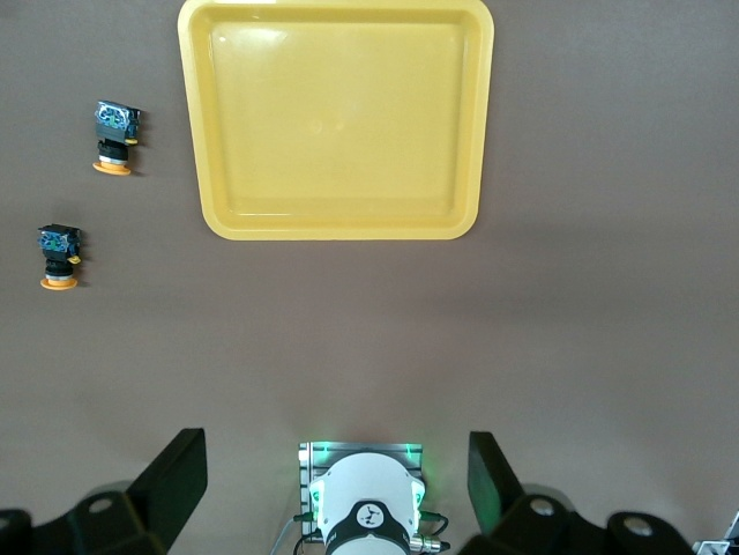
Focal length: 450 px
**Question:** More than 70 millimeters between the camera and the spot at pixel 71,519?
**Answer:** yes

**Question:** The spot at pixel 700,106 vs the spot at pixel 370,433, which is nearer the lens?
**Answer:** spot at pixel 700,106

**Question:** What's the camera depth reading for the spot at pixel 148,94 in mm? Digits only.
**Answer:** 514

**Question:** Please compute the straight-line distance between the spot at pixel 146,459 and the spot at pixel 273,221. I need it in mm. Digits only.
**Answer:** 455

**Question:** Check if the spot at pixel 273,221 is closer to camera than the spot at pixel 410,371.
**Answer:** yes

